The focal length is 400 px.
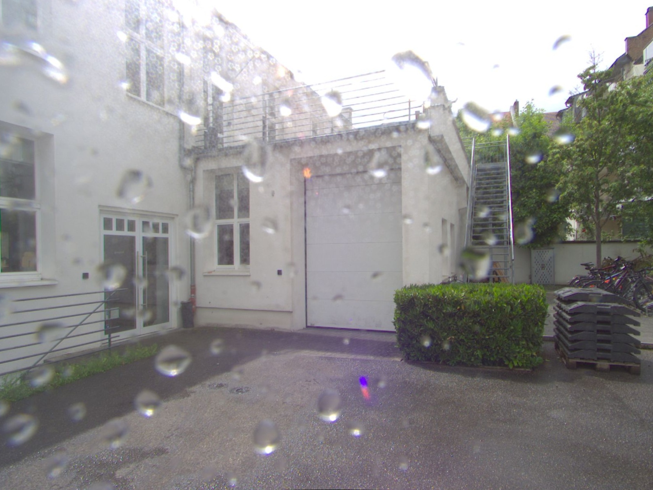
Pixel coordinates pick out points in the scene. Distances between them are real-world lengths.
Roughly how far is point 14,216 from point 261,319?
5.48 m

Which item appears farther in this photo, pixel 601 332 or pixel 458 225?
pixel 458 225

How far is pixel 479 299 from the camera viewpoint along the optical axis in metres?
5.30

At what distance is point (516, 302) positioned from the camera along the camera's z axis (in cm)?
531

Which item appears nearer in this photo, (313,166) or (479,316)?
(479,316)

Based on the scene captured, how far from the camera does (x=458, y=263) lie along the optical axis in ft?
40.3

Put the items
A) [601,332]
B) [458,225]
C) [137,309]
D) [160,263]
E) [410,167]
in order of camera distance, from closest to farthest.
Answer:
1. [601,332]
2. [410,167]
3. [137,309]
4. [160,263]
5. [458,225]

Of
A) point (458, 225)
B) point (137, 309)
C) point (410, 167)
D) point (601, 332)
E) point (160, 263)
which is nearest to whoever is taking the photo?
point (601, 332)

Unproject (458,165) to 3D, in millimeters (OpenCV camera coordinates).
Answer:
(3354, -1935, 10216)

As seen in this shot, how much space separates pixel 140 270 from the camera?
8590 mm

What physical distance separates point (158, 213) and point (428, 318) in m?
6.38

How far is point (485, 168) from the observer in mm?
14696

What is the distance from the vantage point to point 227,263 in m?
10.4

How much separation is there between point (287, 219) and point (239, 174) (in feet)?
6.66

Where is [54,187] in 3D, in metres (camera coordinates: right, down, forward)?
(-4.71, -0.95, 6.98)

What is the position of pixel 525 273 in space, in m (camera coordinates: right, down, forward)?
(8.51, 1.18, 17.07)

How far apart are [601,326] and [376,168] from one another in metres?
4.99

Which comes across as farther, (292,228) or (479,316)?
(292,228)

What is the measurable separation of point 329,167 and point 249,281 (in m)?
3.09

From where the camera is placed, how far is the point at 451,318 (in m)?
5.43

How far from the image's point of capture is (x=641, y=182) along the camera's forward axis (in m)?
12.2

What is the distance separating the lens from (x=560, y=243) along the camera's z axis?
54.2 ft

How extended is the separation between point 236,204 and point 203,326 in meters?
3.77
